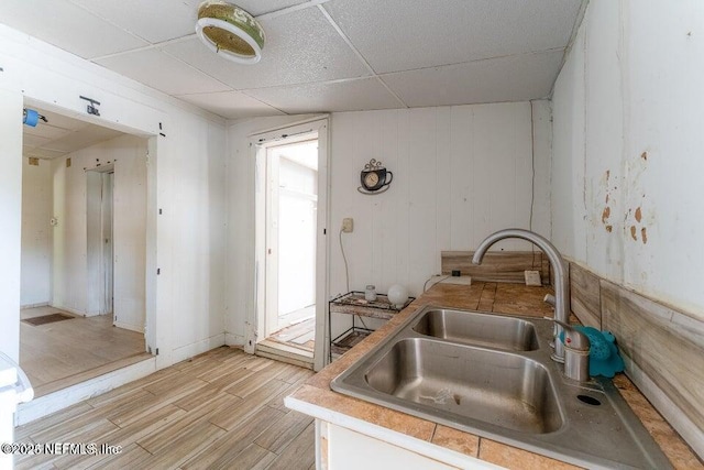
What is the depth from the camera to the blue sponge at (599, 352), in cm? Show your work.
Edge pixels: (594, 327), (609, 378)
Physical span across the view ≈ 13.5 cm
Span in the image = √((609 − 594)² + (378 − 327)²) = 53 px
Focal length ≈ 290 px
Distance from the camera = focal length × physical span / span in the image = 290 × 13.5 / 53 = 73.9 cm
